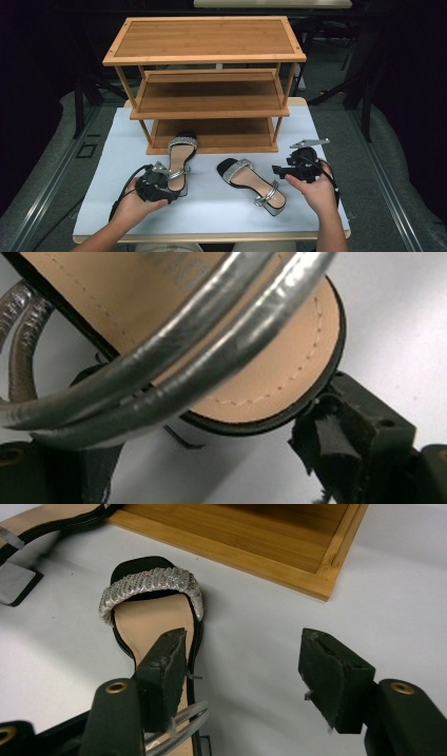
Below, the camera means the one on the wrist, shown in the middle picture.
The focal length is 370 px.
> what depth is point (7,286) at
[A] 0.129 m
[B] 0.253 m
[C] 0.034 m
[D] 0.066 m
[A] 0.129 m
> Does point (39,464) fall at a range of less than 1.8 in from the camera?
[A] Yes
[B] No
[B] No
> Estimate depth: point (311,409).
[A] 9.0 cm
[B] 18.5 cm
[A] 9.0 cm
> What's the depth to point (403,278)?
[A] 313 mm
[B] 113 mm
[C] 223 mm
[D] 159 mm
[D] 159 mm
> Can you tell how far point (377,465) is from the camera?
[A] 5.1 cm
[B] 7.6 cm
[B] 7.6 cm
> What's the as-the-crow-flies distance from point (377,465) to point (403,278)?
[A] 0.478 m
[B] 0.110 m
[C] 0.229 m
[B] 0.110 m
